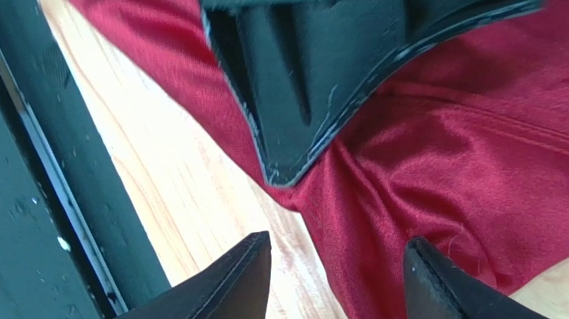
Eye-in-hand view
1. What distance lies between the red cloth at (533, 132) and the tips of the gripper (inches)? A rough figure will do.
4 inches
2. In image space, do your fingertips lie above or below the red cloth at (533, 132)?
below
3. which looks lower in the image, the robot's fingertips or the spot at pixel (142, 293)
the spot at pixel (142, 293)
